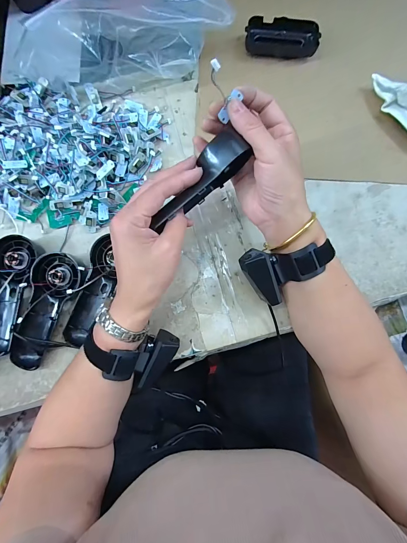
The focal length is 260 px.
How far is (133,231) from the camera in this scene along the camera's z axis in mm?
235

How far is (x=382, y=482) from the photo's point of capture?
238 millimetres

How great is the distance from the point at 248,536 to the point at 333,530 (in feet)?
0.205

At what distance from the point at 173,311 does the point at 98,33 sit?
0.384m

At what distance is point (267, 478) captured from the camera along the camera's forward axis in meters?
0.240

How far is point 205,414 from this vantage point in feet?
1.423

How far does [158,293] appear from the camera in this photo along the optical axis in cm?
25.2

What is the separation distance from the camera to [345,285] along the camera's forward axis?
0.295 meters

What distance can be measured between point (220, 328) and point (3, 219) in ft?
1.114

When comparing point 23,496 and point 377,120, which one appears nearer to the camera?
point 23,496

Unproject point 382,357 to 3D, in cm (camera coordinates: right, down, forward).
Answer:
(20.1, 9.6, 29.3)

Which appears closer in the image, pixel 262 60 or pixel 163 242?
pixel 163 242

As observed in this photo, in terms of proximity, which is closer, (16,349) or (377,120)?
(16,349)

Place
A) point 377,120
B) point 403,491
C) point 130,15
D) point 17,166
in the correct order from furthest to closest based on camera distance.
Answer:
1. point 377,120
2. point 17,166
3. point 130,15
4. point 403,491

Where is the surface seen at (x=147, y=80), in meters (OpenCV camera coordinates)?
(-0.089, -0.302, 0.414)

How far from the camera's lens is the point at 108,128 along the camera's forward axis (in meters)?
0.372

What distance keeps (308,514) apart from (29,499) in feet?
0.747

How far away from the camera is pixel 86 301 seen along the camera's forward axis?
0.339 metres

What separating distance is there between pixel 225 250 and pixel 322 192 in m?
0.171

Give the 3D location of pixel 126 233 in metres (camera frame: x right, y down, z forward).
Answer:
(-0.069, -0.034, 0.234)

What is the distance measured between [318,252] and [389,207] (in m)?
0.198

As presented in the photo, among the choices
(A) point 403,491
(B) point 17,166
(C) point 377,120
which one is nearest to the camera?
(A) point 403,491

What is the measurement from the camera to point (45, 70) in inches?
15.62
